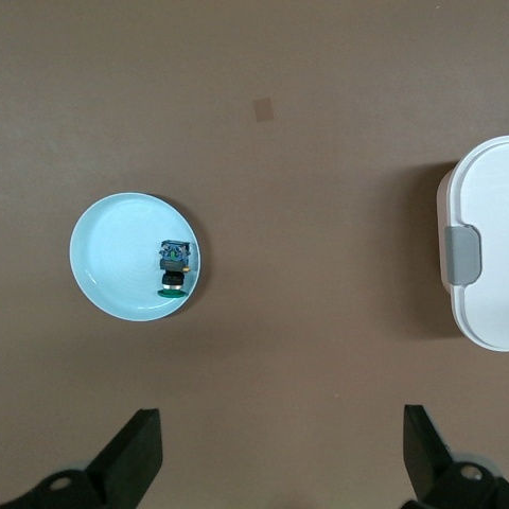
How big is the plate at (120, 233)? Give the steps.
True span ≈ 18.4 cm
Opposite edges: (70, 257), (199, 257)
Span in the image = 199 - 70 = 129 px
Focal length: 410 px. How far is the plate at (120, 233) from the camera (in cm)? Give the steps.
Depth = focal length · true span / span in the image = 410 · 18.4 / 129 = 58.5 cm
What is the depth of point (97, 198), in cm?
58.0
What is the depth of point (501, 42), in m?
0.54
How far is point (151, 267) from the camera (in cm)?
59.5
